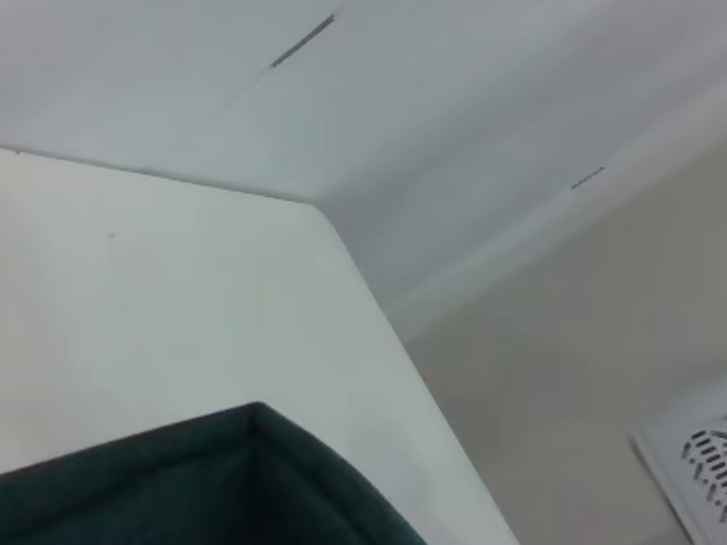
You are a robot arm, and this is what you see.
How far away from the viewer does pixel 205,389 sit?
594 mm.
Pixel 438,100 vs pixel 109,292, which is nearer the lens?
Pixel 109,292.
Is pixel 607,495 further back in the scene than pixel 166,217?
Yes.
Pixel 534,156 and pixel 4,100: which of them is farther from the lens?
Pixel 534,156.
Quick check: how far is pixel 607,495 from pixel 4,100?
1344 mm.
